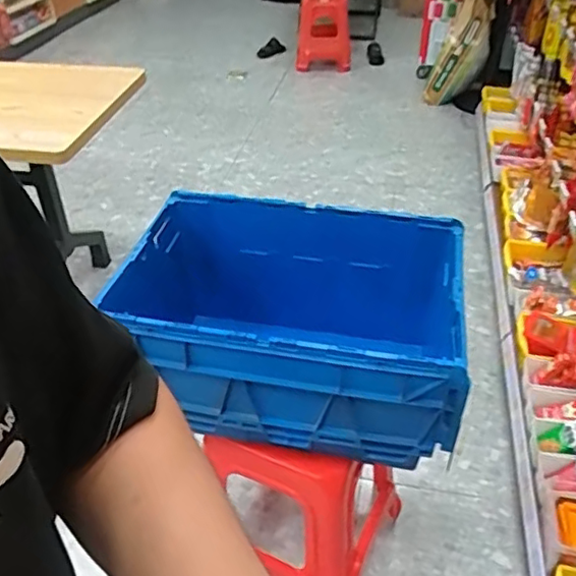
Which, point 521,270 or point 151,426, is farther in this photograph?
point 521,270

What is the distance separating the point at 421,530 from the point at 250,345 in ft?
2.852

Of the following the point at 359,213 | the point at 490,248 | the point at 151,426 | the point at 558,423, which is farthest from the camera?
the point at 490,248

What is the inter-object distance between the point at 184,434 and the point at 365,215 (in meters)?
0.889

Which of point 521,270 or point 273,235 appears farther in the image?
point 521,270

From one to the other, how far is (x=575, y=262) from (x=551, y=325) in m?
0.310

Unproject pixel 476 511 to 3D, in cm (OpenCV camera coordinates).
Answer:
(47.6, 56.3, 153.6)

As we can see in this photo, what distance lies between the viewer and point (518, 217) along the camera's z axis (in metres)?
2.216

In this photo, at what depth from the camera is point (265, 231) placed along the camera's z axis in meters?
1.285

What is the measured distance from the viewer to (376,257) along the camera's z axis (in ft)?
4.010

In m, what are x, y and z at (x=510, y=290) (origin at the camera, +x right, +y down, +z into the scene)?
(0.699, 0.008, 1.914)

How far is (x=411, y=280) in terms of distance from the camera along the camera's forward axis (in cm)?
120.9

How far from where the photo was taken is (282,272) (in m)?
1.307

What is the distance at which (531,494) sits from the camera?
1.402 m

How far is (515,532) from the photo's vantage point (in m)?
1.475

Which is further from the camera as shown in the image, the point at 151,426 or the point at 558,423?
the point at 558,423

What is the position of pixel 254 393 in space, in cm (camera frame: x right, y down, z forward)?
(-5.2, 16.7, 96.5)

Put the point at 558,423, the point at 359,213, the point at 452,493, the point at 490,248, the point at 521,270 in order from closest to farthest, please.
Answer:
the point at 359,213 < the point at 558,423 < the point at 452,493 < the point at 521,270 < the point at 490,248

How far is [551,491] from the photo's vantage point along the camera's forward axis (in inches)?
52.43

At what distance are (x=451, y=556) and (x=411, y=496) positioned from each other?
175mm

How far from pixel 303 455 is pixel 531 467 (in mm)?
649

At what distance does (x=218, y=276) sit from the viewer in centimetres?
136.0

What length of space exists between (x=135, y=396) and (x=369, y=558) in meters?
1.231
